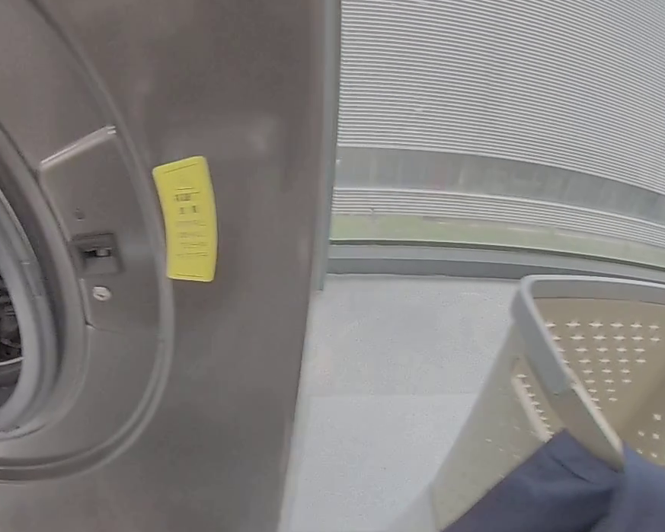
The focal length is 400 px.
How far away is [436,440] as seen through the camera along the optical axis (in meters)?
0.649

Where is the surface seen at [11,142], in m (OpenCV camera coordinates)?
(-0.124, -0.061, 0.130)

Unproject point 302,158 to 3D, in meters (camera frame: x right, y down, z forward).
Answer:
(-0.010, -0.040, 0.152)

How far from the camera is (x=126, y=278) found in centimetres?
16.8

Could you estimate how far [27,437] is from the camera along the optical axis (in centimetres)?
22.1

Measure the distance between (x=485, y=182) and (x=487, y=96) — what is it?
217 millimetres

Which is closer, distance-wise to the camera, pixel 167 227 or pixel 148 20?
pixel 148 20

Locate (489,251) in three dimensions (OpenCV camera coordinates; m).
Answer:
(0.445, -0.054, 1.178)

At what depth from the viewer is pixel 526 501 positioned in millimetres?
283

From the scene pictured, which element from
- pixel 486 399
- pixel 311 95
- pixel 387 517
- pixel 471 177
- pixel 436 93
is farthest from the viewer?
pixel 471 177

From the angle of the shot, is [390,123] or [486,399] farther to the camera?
[390,123]

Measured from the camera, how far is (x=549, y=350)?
33.1cm

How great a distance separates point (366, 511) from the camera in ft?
1.695

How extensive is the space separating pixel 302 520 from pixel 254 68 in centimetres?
55.0

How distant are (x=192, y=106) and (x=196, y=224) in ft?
0.149

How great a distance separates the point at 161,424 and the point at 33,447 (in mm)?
133

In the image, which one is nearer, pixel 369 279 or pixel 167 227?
pixel 167 227

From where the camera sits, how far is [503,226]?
116.8cm

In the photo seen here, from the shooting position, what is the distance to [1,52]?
4.34 inches

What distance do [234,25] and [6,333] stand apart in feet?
1.068

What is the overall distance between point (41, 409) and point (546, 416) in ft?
1.325

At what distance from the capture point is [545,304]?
0.431m

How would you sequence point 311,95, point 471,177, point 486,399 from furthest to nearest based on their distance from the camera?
point 471,177
point 486,399
point 311,95
